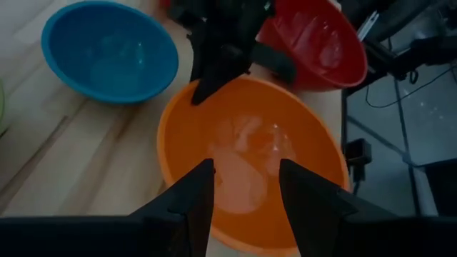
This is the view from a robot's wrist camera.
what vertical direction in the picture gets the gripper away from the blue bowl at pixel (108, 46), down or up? down
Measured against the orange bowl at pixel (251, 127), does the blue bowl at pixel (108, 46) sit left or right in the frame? left
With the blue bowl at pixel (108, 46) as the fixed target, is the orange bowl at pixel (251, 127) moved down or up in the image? up
